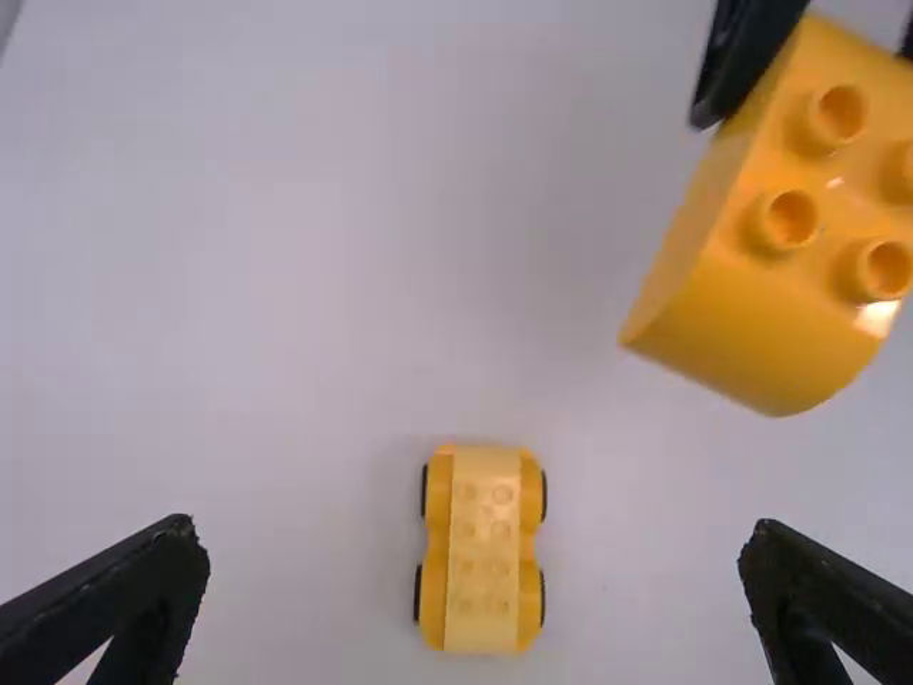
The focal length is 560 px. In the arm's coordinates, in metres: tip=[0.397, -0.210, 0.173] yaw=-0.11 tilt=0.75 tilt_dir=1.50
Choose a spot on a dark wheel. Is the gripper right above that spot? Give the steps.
Dark wheel: pixel (417, 592)
Going straight down, the gripper lands at: (482, 530)
Error right in the image ≈ -0.031 m
Error up in the image ≈ -0.029 m
Image right, in the arm's axes = (cos(yaw), sin(yaw)) = (cos(-0.11), sin(-0.11)) = (0.994, -0.110)
Image up, in the arm's axes = (-sin(yaw), cos(yaw)) = (0.110, 0.994)
Move = error right * image right + error up * image up = -0.031 * (0.994, -0.110) + (-0.029) * (0.110, 0.994) = (-0.034, -0.025) m
Target = tip + move = (0.397, -0.210) + (-0.034, -0.025) = (0.363, -0.235) m
Distance to move = sqrt((-0.034)^2 + (-0.025)^2) = 0.042 m
Lined up (within 0.02 m)? 0.042 >= 0.02, so no
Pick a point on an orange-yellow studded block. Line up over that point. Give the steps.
Orange-yellow studded block: pixel (778, 284)
Going straight down, the gripper lands at: (482, 530)
Error right in the image ≈ 0.045 m
Error up in the image ≈ 0.037 m
Image right, in the arm's axes = (cos(yaw), sin(yaw)) = (cos(-0.11), sin(-0.11)) = (0.994, -0.110)
Image up, in the arm's axes = (-sin(yaw), cos(yaw)) = (0.110, 0.994)
Move = error right * image right + error up * image up = 0.045 * (0.994, -0.110) + 0.037 * (0.110, 0.994) = (0.049, 0.032) m
Target = tip + move = (0.397, -0.210) + (0.049, 0.032) = (0.446, -0.178) m
Distance to move = sqrt(0.049^2 + 0.032^2) = 0.059 m
Lined up already (within 0.02 m)? 0.059 >= 0.02, so no
